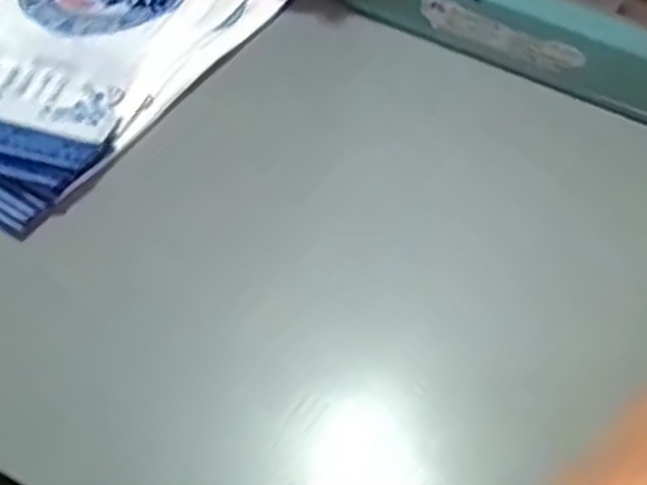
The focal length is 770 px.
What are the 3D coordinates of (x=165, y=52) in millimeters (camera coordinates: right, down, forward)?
(-118, -146, 611)

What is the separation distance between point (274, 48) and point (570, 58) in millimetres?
244

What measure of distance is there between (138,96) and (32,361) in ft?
0.84

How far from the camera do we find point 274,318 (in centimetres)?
75.3

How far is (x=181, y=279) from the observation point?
0.73 meters

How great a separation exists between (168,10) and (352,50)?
0.492ft

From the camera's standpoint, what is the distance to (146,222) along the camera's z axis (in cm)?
69.7

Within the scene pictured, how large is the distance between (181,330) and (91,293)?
0.09 meters

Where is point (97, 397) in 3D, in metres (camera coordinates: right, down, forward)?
(-0.194, 0.135, 0.737)

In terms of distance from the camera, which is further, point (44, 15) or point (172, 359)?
point (172, 359)

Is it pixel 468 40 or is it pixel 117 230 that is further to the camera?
pixel 117 230

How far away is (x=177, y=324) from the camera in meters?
0.74

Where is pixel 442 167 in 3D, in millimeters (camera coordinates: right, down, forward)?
(111, -70, 709)

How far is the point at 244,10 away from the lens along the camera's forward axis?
0.64m

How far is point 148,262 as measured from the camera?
2.344ft

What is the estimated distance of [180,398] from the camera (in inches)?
29.76

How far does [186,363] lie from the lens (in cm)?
75.2

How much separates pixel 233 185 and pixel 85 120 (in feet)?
0.51

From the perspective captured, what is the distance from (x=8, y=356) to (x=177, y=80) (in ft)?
0.90

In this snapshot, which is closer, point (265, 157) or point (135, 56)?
point (135, 56)

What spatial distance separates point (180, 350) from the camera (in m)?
0.75
